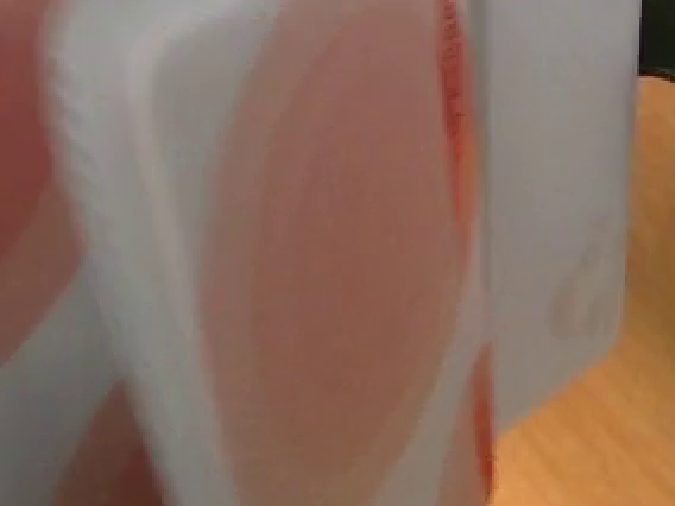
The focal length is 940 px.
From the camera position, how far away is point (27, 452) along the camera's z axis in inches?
3.18

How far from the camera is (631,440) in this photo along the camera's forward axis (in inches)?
15.01

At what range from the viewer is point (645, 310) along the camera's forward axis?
0.404 metres

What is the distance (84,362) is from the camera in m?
0.082

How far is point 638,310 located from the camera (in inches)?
15.92

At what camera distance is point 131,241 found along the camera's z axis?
2.94 inches

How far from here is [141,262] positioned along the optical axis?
76 millimetres

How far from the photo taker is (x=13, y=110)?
0.072 m
